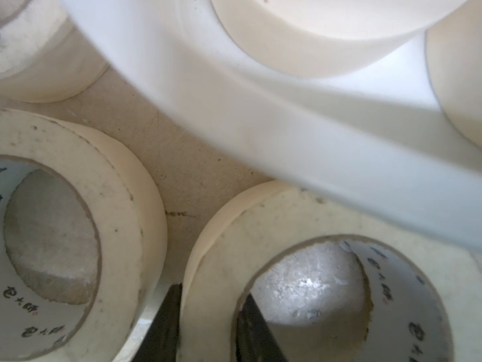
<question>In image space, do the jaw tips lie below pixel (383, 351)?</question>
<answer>no</answer>
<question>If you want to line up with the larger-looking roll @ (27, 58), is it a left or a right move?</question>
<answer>left</answer>
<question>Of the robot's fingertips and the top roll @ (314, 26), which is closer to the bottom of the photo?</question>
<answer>the robot's fingertips</answer>
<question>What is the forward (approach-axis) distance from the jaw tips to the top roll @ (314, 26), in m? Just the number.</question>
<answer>0.03</answer>
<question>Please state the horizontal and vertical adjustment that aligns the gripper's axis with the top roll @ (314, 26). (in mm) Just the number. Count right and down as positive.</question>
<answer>[37, -96]</answer>
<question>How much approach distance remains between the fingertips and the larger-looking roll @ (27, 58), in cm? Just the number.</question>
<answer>4</answer>
